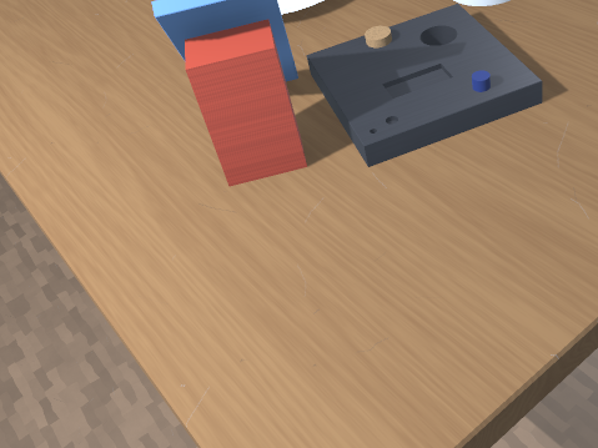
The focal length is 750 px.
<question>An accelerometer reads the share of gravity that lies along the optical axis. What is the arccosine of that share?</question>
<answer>approximately 47°</answer>
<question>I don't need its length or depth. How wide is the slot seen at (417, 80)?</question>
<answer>approximately 1 in</answer>
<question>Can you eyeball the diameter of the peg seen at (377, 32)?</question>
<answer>approximately 1 in</answer>
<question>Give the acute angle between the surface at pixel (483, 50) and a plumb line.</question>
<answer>approximately 90°</answer>
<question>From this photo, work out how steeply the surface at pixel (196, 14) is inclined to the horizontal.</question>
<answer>approximately 53°</answer>
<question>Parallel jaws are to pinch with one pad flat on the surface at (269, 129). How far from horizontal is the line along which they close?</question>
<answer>approximately 0°</answer>
